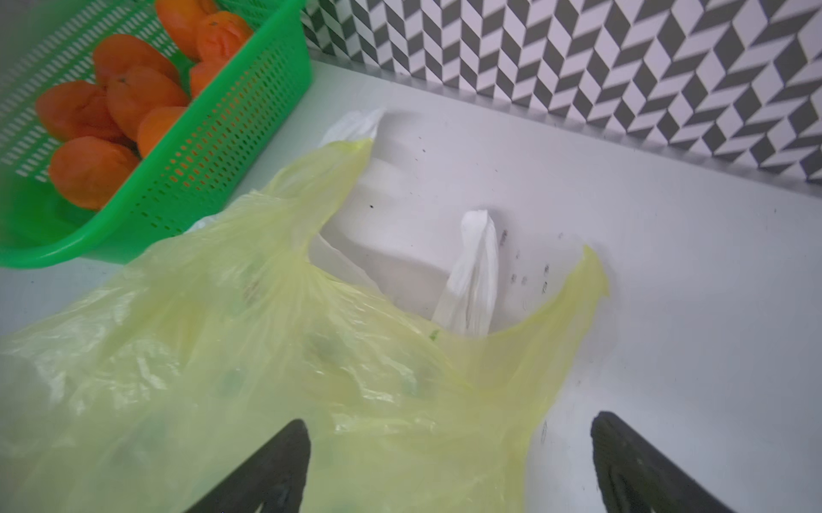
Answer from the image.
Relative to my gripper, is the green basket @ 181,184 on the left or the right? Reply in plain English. Relative to the end effector, the green basket @ 181,184 falls on the left.
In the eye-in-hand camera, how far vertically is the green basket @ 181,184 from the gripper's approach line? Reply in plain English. Measured in the wrist cam image, the green basket @ 181,184's vertical distance from the end effector's aim line is 3.4cm up.
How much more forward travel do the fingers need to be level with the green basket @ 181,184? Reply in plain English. The approach depth from the fingertips to the green basket @ 181,184 is about 20.9cm.
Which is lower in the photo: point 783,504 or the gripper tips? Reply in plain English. In the photo, point 783,504 appears lower than the gripper tips.
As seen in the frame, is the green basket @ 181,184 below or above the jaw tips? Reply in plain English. In the frame, the green basket @ 181,184 is above the jaw tips.
